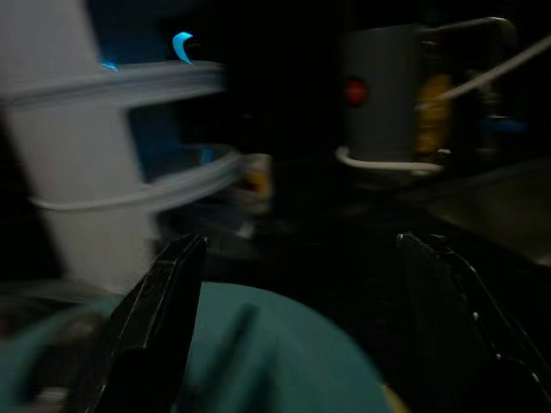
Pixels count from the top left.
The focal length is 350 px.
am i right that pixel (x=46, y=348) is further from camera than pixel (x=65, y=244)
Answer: Nope.
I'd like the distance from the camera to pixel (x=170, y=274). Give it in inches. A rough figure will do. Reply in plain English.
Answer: The camera sees pixel (x=170, y=274) at a depth of 3 inches.
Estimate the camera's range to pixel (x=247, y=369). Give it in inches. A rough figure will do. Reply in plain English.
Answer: Along the camera's viewing axis, pixel (x=247, y=369) is 7 inches out.
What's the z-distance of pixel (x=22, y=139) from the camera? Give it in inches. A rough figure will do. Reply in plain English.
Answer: Relative to the camera, pixel (x=22, y=139) sits at a depth of 13 inches.
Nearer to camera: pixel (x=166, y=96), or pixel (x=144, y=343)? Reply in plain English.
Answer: In the comparison between pixel (x=166, y=96) and pixel (x=144, y=343), the closer to the camera is pixel (x=144, y=343).
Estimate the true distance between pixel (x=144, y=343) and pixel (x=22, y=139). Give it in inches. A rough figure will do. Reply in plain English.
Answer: Pixel (x=144, y=343) and pixel (x=22, y=139) are 13 inches apart.
